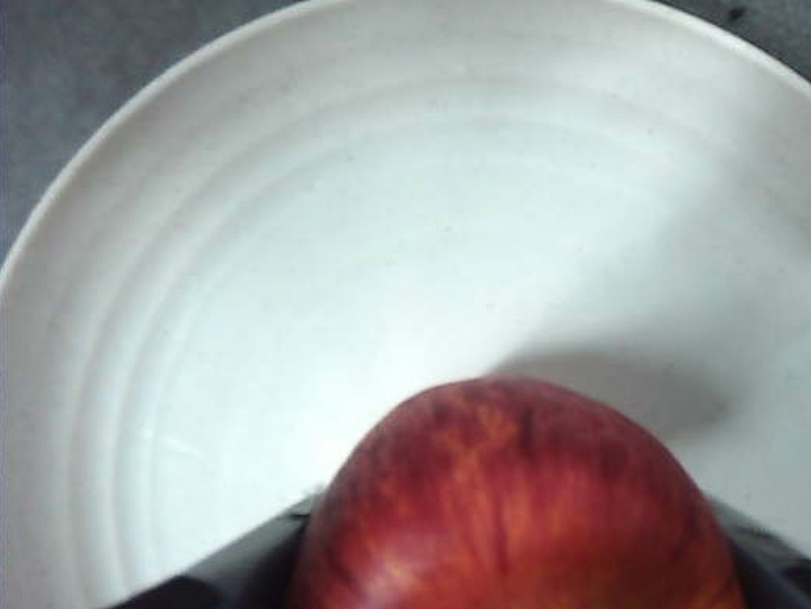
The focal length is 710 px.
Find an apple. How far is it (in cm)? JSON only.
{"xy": [507, 540], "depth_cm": 8.3}
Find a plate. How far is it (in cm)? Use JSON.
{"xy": [370, 203], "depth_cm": 14.5}
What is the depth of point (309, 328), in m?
0.148
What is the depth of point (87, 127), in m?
0.159
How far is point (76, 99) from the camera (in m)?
0.159
